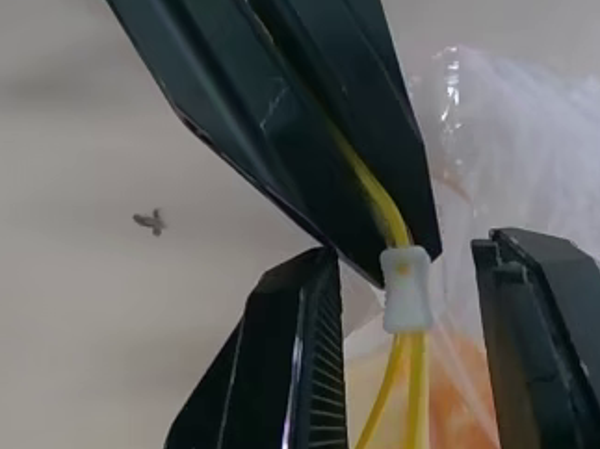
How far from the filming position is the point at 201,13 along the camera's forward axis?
10.1cm

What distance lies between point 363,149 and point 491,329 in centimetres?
3.5

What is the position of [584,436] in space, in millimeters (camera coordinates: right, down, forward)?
(24, 18, 62)

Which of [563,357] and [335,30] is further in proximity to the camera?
[335,30]

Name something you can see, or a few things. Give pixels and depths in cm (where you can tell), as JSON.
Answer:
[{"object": "clear plastic bag", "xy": [541, 130]}, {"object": "small white zip slider", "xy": [405, 294], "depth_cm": 10.1}]

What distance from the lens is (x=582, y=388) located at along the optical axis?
0.209 feet

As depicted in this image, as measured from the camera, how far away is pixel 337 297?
3.49 inches

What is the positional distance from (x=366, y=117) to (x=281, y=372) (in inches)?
1.83

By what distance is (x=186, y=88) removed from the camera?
10.0 cm

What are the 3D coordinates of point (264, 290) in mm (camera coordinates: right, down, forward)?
(-4, 7, 84)

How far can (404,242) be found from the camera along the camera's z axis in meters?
0.105

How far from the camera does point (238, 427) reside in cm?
6.8

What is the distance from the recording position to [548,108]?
230mm

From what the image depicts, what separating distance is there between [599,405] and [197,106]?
0.064 m

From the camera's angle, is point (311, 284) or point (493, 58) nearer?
point (311, 284)

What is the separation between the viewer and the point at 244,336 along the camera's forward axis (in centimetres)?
7.8

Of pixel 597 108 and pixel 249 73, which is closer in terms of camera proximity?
pixel 249 73
